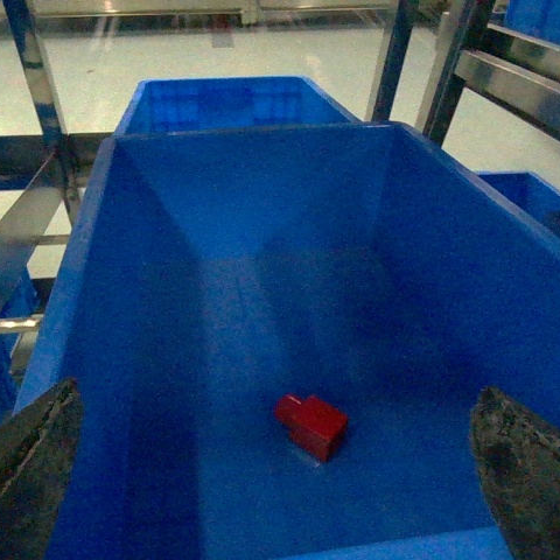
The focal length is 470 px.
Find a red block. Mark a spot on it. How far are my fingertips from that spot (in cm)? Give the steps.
Where the fingertips would meet: pixel (272, 396), depth ≈ 10.1 cm
Red block: pixel (314, 424), depth ≈ 37.5 cm
Ahead = object depth − fingertip depth = 37.5 − 10.1 = 27.4 cm
Right of the fingertips ≈ 5.8 cm
Down from the fingertips ≈ 8.4 cm
Straight-line distance = √(ahead² + right² + down²) = √(27.4² + 5.8² + 8.4²) = 29.2 cm
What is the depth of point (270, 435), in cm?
40.7
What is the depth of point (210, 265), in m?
0.61
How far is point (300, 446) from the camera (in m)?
0.39
